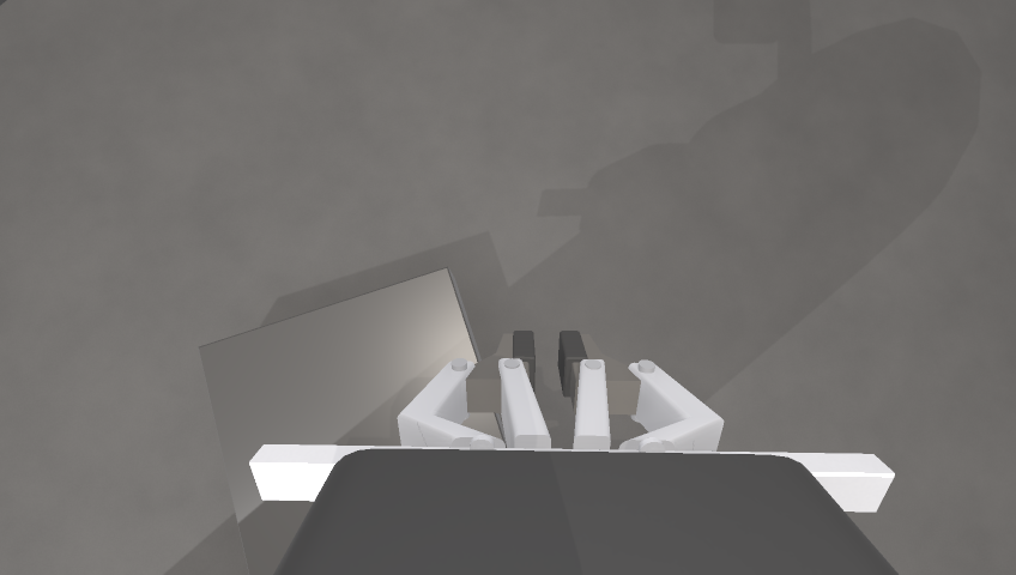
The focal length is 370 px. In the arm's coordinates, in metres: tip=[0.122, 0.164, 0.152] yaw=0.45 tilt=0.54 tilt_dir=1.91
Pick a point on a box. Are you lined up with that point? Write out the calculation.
Box: pixel (330, 388)
Spot straight below the gripper: (523, 347)
Error right in the image ≈ -0.097 m
Error up in the image ≈ -0.020 m
Image right, in the arm's axes = (cos(yaw), sin(yaw)) = (cos(0.45), sin(0.45)) = (0.900, 0.435)
Image up, in the arm's axes = (-sin(yaw), cos(yaw)) = (-0.435, 0.900)
Move = error right × image right + error up × image up = -0.097 × (0.900, 0.435) + (-0.020) × (-0.435, 0.900) = (-0.079, -0.060) m
Goal = tip + move = (0.122, 0.164) + (-0.079, -0.060) = (0.043, 0.104) m
Length of the move = √((-0.079)² + (-0.060)²) = 0.099 m
Lined up (within 0.02 m)? 0.099 ≥ 0.02, so no
